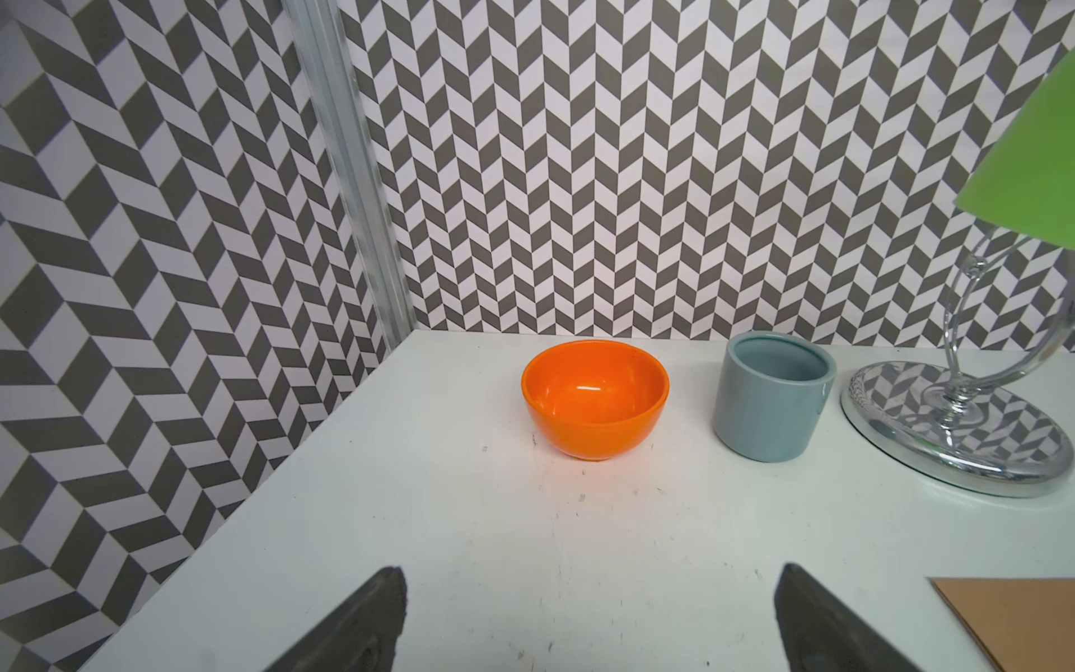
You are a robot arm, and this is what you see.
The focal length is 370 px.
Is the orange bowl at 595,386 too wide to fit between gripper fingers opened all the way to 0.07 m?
yes
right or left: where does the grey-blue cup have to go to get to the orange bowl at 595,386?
left
